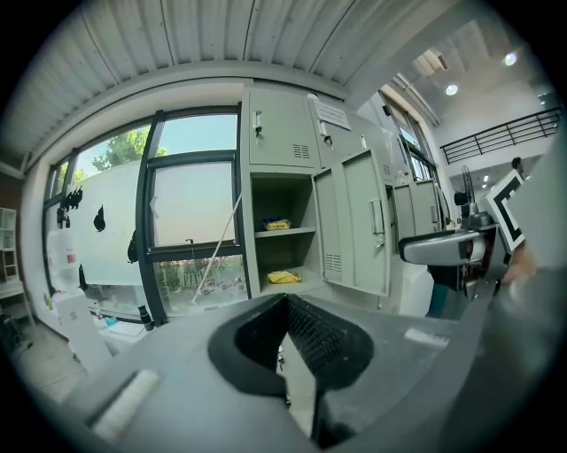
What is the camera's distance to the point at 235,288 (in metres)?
1.144

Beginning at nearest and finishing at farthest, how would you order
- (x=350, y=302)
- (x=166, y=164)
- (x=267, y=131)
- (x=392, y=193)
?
(x=267, y=131)
(x=350, y=302)
(x=392, y=193)
(x=166, y=164)

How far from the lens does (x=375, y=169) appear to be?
0.306m

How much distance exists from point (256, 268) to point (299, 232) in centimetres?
22.2

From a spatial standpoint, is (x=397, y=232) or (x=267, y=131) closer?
(x=267, y=131)

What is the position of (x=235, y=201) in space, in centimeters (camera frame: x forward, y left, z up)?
(109.7, 42.8, 23.5)

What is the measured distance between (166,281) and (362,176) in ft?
5.103

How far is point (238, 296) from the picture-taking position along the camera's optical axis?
1.143m

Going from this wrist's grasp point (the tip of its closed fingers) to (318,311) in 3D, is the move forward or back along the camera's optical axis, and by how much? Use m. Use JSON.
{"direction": "back", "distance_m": 0.034}

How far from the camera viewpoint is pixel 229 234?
108.0cm

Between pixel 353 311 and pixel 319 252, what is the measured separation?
0.492 meters

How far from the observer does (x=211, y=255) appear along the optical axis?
1.002 m

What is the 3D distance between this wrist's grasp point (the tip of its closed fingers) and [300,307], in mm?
21

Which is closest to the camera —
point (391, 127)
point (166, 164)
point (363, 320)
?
point (363, 320)

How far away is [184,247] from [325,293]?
1101 mm

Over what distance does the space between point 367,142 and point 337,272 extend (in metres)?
0.746

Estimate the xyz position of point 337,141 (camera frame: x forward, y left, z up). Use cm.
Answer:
(55.1, -24.9, 42.1)

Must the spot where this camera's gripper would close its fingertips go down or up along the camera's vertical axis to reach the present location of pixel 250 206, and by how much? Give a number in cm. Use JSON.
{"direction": "up", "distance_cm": 12.6}

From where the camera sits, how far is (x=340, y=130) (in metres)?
0.565

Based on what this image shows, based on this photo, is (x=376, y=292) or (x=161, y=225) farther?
(x=161, y=225)

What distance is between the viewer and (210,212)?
1.053 meters

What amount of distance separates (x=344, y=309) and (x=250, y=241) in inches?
15.11

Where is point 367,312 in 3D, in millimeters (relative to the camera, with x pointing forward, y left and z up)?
(62, -47, -48)

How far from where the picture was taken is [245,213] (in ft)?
1.397

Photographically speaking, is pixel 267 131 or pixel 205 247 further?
pixel 205 247

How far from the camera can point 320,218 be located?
1.667ft

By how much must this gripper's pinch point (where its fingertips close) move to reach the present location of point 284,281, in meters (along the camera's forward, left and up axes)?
(0.390, 0.009, -0.154)
